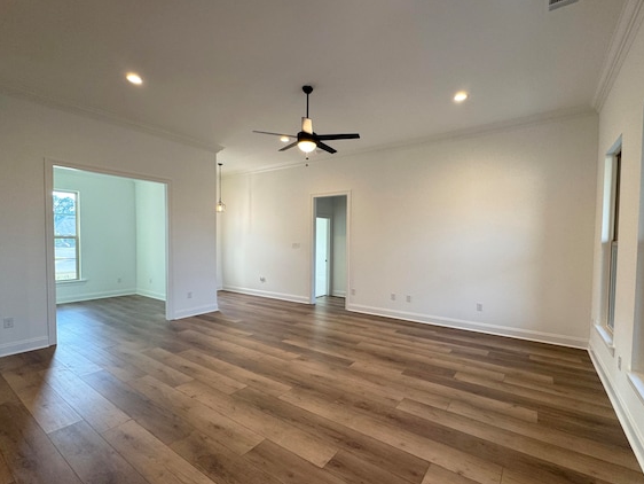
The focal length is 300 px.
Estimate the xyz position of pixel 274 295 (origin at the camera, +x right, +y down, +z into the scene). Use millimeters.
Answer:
(-1093, 1266, 6959)

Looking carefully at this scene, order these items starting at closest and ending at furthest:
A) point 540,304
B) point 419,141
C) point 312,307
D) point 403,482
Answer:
1. point 403,482
2. point 540,304
3. point 419,141
4. point 312,307

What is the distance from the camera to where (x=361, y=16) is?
2282 millimetres

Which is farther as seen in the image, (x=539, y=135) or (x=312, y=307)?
(x=312, y=307)

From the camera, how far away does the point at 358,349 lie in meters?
3.70

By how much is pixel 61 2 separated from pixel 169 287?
3.82 metres

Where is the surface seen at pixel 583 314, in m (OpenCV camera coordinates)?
(3.38, 0.94, 3.60)

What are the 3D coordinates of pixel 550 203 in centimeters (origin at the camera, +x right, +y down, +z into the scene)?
(308, -51, 384)

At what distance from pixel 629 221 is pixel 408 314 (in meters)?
3.31

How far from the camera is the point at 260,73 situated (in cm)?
311

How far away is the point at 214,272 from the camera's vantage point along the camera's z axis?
5790 millimetres

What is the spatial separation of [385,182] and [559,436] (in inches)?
164

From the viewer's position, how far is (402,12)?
222cm

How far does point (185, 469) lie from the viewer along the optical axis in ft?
5.80

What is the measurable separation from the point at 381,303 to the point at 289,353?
2.33 m

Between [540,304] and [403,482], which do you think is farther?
[540,304]

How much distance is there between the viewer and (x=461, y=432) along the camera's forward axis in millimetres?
2040

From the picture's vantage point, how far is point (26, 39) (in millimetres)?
2731

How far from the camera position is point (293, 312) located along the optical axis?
5618mm

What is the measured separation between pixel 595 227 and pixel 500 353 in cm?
195

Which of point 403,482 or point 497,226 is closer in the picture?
point 403,482

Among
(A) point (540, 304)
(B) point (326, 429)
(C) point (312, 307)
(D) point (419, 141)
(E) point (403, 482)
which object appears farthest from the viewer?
(C) point (312, 307)

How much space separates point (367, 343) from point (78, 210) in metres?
6.95
